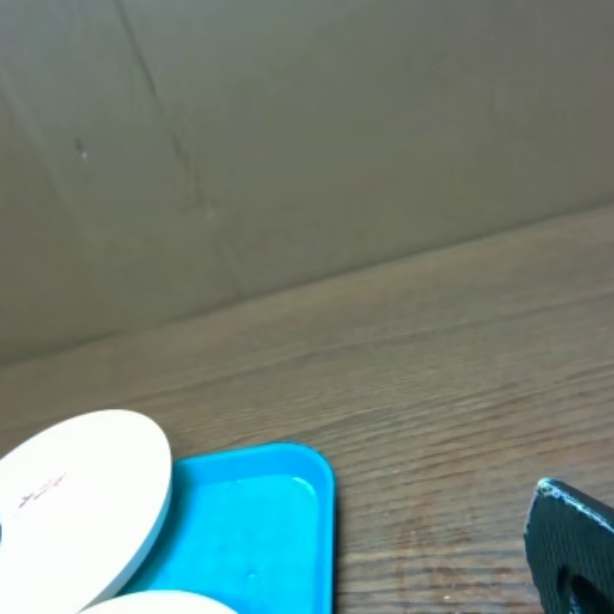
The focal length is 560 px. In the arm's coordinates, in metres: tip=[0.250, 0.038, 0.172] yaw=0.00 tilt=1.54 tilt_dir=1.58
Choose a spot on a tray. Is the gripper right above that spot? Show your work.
Tray: pixel (265, 514)
Where the gripper would land: below the picture
Error right in the picture ≈ -0.064 m
Error up in the picture ≈ 0.183 m
Picture right, in the arm's axes = (cos(yaw), sin(yaw)) = (cos(0.00), sin(0.00)) = (1.000, 0.000)
Picture up, in the arm's axes = (-sin(yaw), cos(yaw)) = (0.000, 1.000)
Move = error right × picture right + error up × picture up = -0.064 × (1.000, 0.000) + 0.183 × (0.000, 1.000) = (-0.064, 0.183) m
Target = tip + move = (0.250, 0.038) + (-0.064, 0.183) = (0.186, 0.221) m
Length of the move = √((-0.064)² + 0.183²) = 0.194 m
Lined up (within 0.02 m)? 0.194 ≥ 0.02, so no
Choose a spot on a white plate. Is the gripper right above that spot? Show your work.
White plate: pixel (79, 502)
Where the gripper would land: below the picture
Error right in the picture ≈ -0.204 m
Error up in the picture ≈ 0.227 m
Picture right, in the arm's axes = (cos(yaw), sin(yaw)) = (cos(0.00), sin(0.00)) = (1.000, 0.000)
Picture up, in the arm's axes = (-sin(yaw), cos(yaw)) = (0.000, 1.000)
Move = error right × picture right + error up × picture up = -0.204 × (1.000, 0.000) + 0.227 × (0.000, 1.000) = (-0.204, 0.227) m
Target = tip + move = (0.250, 0.038) + (-0.204, 0.227) = (0.046, 0.265) m
Length of the move = √((-0.204)² + 0.227²) = 0.305 m
Lined up (within 0.02 m)? 0.305 ≥ 0.02, so no
